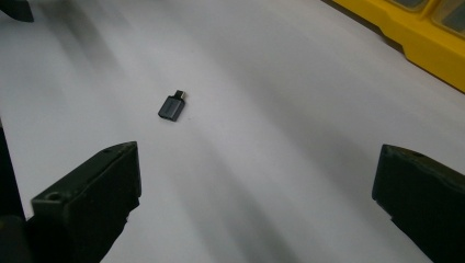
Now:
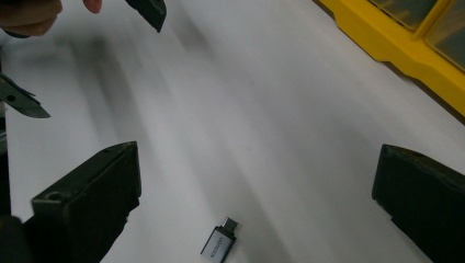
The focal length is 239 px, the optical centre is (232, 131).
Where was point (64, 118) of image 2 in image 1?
[40, 56]
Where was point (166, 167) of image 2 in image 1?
[129, 73]
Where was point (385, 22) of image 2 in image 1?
out of view
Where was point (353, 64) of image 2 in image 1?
out of view
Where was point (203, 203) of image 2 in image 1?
[159, 89]
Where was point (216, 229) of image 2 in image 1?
[169, 97]
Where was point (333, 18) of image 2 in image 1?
out of view
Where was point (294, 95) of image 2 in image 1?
[225, 14]
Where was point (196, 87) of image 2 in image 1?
[150, 20]
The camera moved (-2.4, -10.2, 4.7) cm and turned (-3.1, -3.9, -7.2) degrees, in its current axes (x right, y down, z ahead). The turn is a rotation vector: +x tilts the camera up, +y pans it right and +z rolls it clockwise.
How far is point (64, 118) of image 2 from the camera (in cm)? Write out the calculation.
In image 1: (40, 56)
Lens distortion: small
With the camera's turn undone = (40, 56) rotated by (3.1, 3.9, 7.2) degrees = (73, 24)
Disparity in y = 24 - 118 = -94 px
Pixels from centre = 24 - 131 = -107 px
Depth = (focal length * move down - pixels from centre * move ahead) / disparity = (239 * (-10.2) - (-107) * 4.7) / (-94) = (-2437.8 - (-502.9)) / (-94) = -1934.9 / (-94) = 20.6 cm
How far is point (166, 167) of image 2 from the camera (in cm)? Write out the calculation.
In image 1: (129, 73)
Lens distortion: small
With the camera's turn undone = (129, 73) rotated by (3.1, 3.9, 7.2) degrees = (155, 49)
Disparity in y = 49 - 167 = -118 px
Pixels from centre = 49 - 131 = -82 px
Depth = (focal length * move down - pixels from centre * move ahead) / disparity = (239 * (-10.2) - (-82) * 4.7) / (-118) = (-2437.8 - (-385.4)) / (-118) = -2052.4 / (-118) = 17.4 cm
